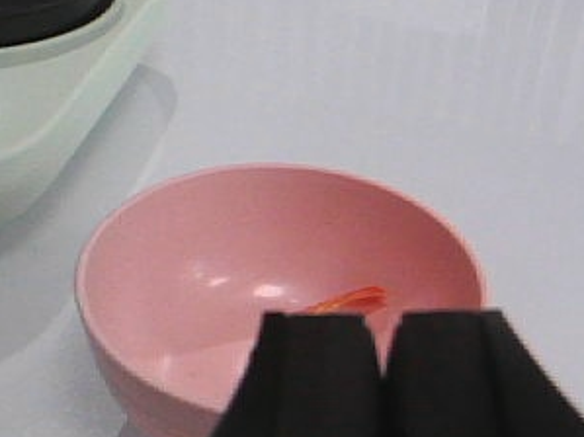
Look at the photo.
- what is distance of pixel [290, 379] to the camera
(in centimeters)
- about 10 cm
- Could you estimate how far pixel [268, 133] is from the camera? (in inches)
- about 20 in
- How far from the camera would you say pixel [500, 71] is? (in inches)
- about 24 in
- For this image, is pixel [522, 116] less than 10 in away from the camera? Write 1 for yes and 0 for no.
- 0
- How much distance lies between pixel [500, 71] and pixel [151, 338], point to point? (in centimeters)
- about 35 cm
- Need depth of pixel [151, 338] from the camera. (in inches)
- about 14 in
